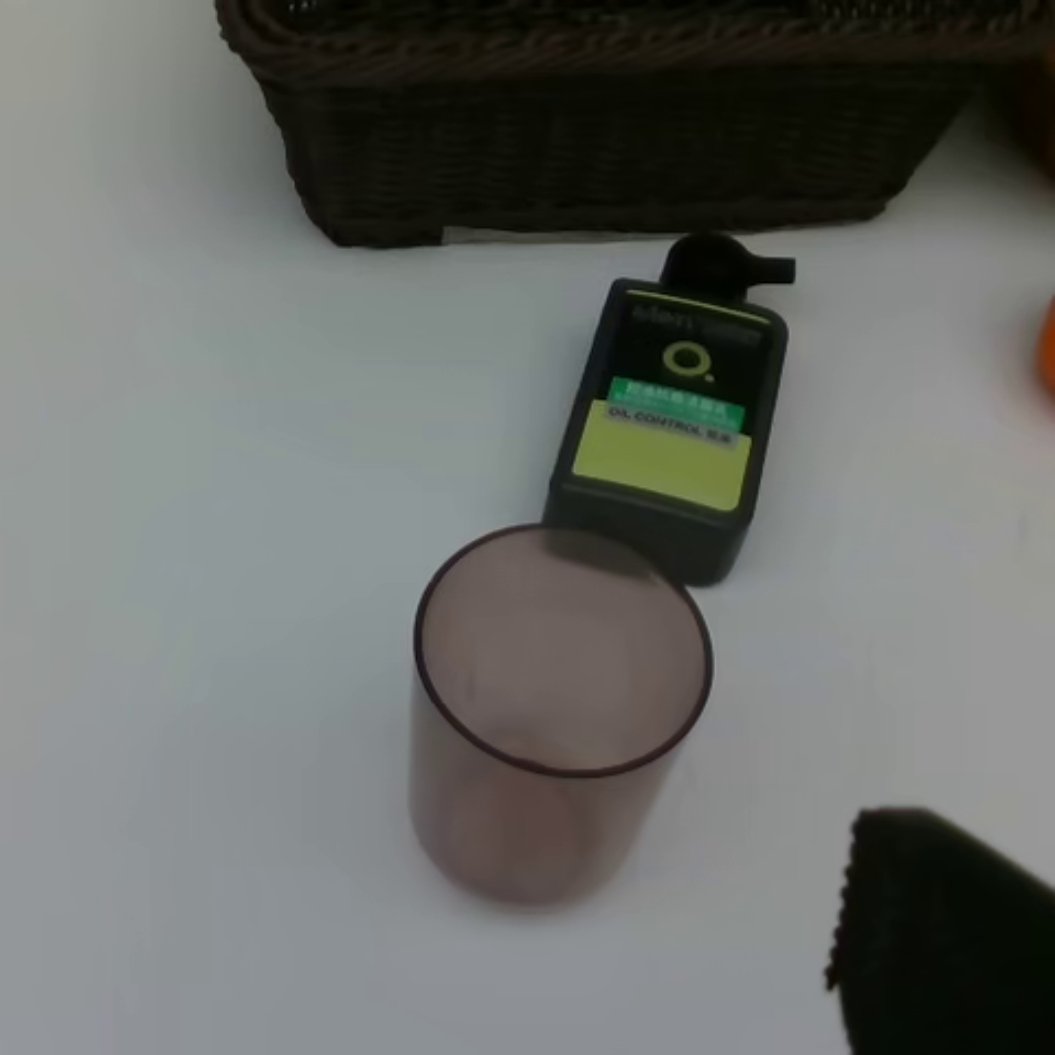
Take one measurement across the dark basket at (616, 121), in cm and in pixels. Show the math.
Actual size ≈ 24.8 cm
Edge pixels: (275, 124), (950, 124)
Size in pixels = 950 - 275 = 675 px
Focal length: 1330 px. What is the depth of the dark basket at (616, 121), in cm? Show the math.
Distance = focal length · actual size / size in pixels = 1330 · 24.8 / 675 = 48.9 cm
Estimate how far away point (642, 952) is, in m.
0.371
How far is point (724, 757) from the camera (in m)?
0.407
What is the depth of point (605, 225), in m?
0.536
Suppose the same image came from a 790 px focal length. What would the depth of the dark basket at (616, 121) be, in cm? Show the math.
Distance = focal length · actual size / size in pixels = 790 · 24.8 / 675 = 29.0 cm
